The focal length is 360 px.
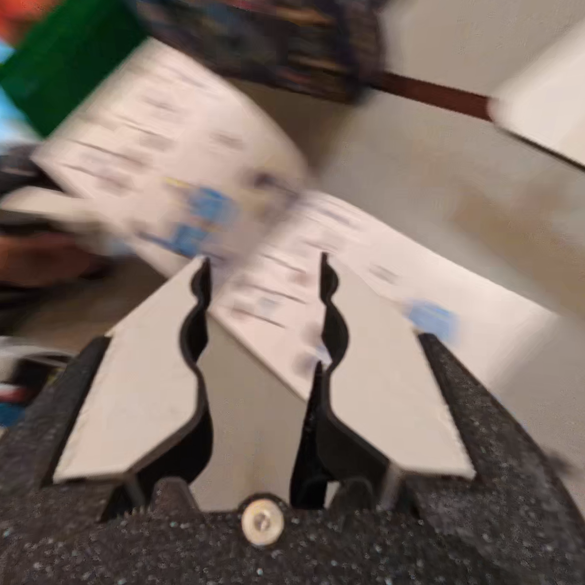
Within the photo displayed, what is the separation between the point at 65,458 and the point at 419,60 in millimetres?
381

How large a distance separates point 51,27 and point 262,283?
595 mm

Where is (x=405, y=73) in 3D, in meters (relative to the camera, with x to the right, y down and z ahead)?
(0.096, -0.193, 0.323)

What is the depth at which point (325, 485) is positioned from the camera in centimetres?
20.7

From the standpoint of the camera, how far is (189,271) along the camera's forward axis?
11.8 cm

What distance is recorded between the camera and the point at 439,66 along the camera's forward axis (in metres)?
0.311

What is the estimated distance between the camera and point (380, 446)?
0.220 ft

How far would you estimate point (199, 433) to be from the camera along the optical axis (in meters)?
0.071

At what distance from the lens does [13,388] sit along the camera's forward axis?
0.177m

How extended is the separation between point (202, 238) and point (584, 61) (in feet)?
0.950

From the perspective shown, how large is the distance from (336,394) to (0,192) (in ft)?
0.958

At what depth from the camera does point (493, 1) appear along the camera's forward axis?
12.59 inches

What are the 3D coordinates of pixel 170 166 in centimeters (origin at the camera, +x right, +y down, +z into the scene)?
(-8.7, -8.9, 24.4)

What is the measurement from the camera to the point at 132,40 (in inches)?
18.49

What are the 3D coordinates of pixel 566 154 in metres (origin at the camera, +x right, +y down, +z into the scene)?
(0.169, -0.086, 0.237)

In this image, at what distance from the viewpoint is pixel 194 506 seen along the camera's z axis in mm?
57

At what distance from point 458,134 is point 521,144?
42 millimetres
